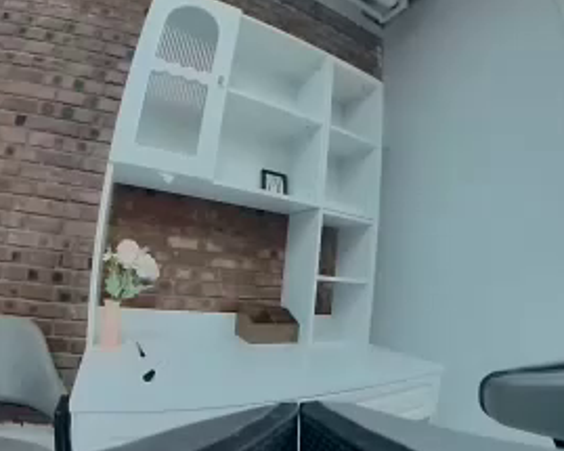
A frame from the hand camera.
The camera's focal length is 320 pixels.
1. How far does the camera sit from the spot at [284, 110]?
112.4 centimeters
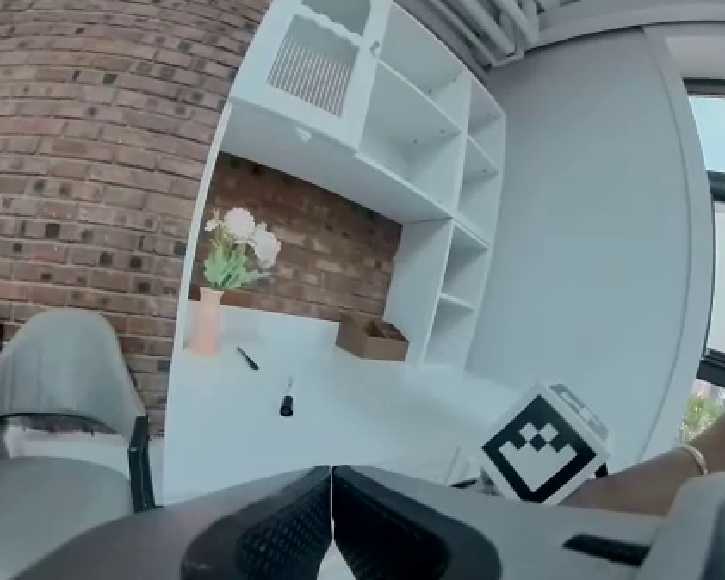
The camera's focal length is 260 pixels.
2. How far does the camera sit from the spot at [207, 147]?
67.2 centimeters
